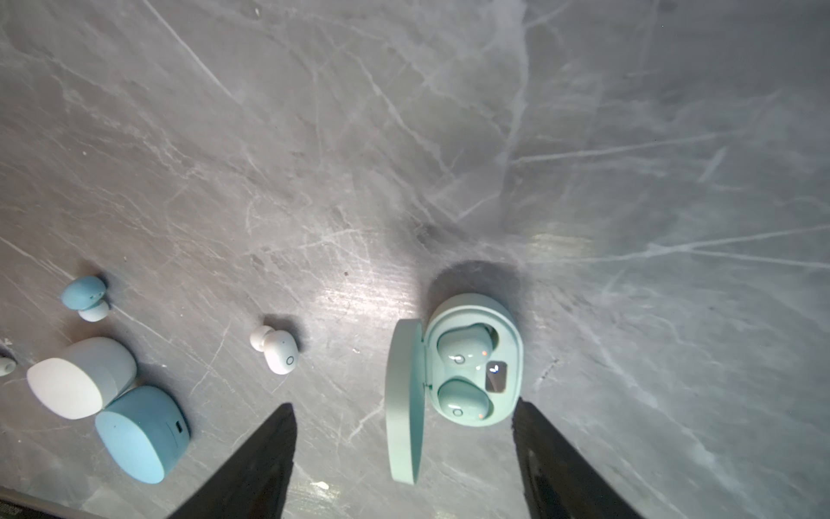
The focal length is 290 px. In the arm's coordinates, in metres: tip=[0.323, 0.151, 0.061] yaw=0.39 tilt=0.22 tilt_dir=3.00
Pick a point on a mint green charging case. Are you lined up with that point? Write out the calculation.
Mint green charging case: pixel (410, 379)
Where the gripper would land: (408, 418)
Offset right in the image ≈ 0.000 m
Offset up in the image ≈ 0.010 m
Image right, in the arm's axes = (cos(yaw), sin(yaw)) = (cos(0.39), sin(0.39)) = (0.925, 0.380)
Image up, in the arm's axes = (-sin(yaw), cos(yaw)) = (-0.380, 0.925)
Move = offset right · image right + offset up · image up = 0.000 · (0.925, 0.380) + 0.010 · (-0.380, 0.925) = (-0.004, 0.009) m
New position = tip + move = (0.323, 0.151) + (-0.004, 0.009) = (0.319, 0.160) m
Distance to move = √((-0.004)² + 0.009²) = 0.010 m
Lined up (within 0.02 m)? 0.010 < 0.02, so yes
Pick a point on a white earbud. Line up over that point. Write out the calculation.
White earbud: pixel (272, 341)
Where the gripper would land: (408, 418)
Offset right in the image ≈ -0.077 m
Offset up in the image ≈ -0.009 m (measured parallel to the ground, though from here the point appears above the landing spot)
Image right, in the arm's axes = (cos(yaw), sin(yaw)) = (cos(0.39), sin(0.39)) = (0.925, 0.380)
Image up, in the arm's axes = (-sin(yaw), cos(yaw)) = (-0.380, 0.925)
Move = offset right · image right + offset up · image up = -0.077 · (0.925, 0.380) + (-0.009) · (-0.380, 0.925) = (-0.068, -0.038) m
New position = tip + move = (0.323, 0.151) + (-0.068, -0.038) = (0.255, 0.113) m
Distance to move = √((-0.068)² + (-0.038)²) = 0.078 m
Lined up before moving (within 0.02 m)? 0.078 ≥ 0.02, so no
